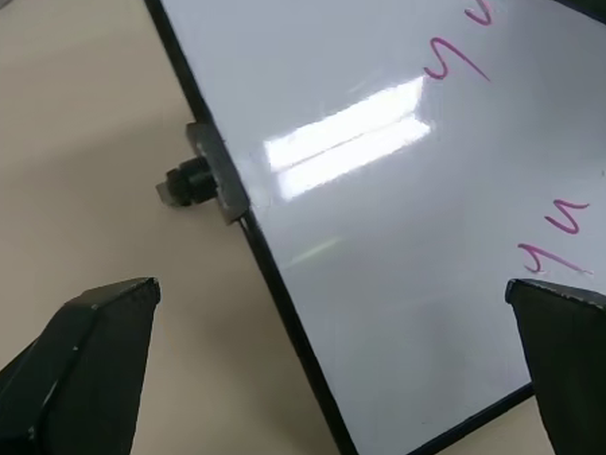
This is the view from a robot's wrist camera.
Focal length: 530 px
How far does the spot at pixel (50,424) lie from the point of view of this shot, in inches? Around 2.3 inches.
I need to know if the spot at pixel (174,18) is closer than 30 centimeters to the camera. Yes
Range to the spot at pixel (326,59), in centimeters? It's roughly 18.0 centimeters from the lens.
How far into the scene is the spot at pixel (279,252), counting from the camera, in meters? 0.164 meters.
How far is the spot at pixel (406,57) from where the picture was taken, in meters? Around 0.187 meters.
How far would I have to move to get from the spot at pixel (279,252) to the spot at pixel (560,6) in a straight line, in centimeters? My estimate is 14.6 centimeters.
